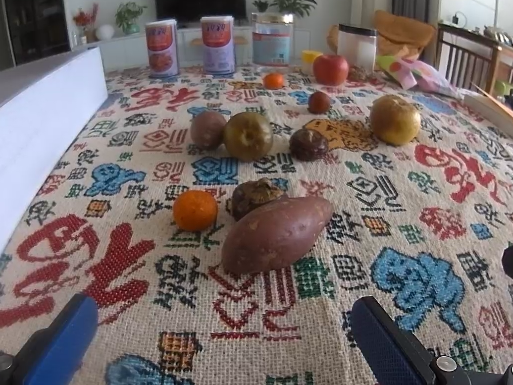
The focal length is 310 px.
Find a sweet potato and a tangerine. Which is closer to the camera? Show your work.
Sweet potato: pixel (276, 234), depth ≈ 17.1 cm
Tangerine: pixel (195, 209), depth ≈ 21.3 cm
Compare the depths: 17.1 < 21.3
Closer: sweet potato
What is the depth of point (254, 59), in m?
0.585
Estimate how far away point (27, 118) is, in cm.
25.3
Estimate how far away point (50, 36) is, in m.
2.513
